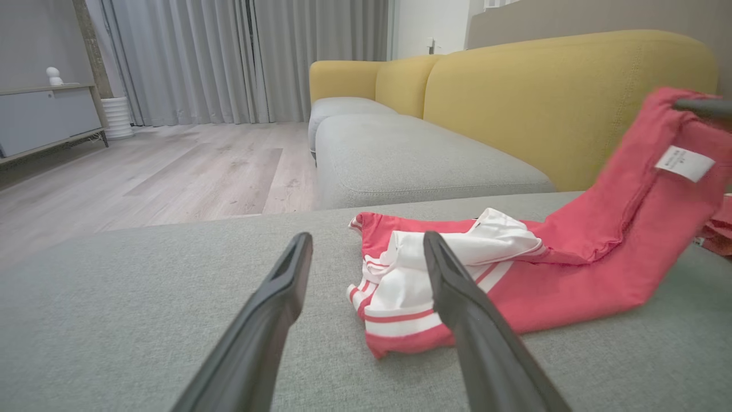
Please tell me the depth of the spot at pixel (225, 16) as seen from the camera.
2.876m
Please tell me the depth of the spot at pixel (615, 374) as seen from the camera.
0.173m
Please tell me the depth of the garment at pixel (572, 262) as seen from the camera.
0.250m
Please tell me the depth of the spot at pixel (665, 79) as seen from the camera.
0.538m
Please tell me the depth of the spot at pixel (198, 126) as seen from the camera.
3.126m
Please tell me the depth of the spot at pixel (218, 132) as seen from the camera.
2.833m
